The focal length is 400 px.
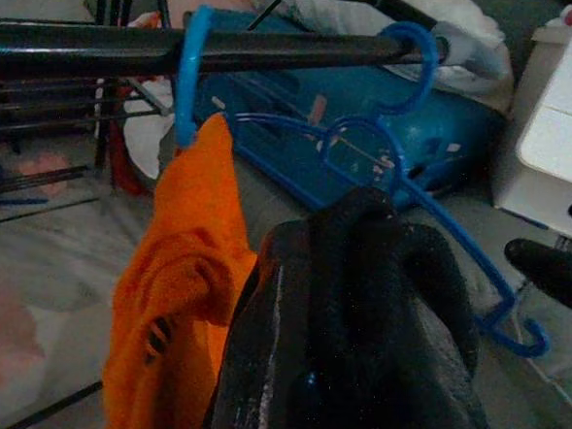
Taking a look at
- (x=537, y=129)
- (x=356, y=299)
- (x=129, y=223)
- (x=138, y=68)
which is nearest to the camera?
(x=356, y=299)

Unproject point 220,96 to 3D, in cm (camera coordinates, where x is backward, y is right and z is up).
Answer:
(-82.7, -13.6, 24.6)

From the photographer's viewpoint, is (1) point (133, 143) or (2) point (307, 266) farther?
(1) point (133, 143)

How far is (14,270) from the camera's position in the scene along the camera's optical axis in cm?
95.6

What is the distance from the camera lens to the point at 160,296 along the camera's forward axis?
173 millimetres

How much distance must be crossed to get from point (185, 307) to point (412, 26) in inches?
9.36

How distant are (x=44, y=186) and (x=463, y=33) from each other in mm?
1190

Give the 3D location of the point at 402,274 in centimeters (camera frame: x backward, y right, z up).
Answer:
(-6.8, 2.1, -1.1)

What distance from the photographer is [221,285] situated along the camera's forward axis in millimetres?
182

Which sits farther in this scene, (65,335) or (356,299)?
(65,335)

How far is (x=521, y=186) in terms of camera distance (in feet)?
2.109

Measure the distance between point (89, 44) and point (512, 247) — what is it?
23.5 centimetres

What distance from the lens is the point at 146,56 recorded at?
0.502 feet

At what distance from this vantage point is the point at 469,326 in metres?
0.081

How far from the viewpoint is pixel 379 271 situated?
66 mm

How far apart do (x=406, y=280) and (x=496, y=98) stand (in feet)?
2.799

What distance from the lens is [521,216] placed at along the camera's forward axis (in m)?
0.679

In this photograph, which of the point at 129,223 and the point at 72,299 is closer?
the point at 72,299

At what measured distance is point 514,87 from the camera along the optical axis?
32.14 inches

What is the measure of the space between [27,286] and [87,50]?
988 mm

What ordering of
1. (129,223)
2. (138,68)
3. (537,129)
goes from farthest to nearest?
(129,223) → (537,129) → (138,68)

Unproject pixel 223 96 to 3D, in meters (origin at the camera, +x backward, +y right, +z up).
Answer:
(-0.819, -0.128, 0.244)

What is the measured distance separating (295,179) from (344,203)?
656 millimetres
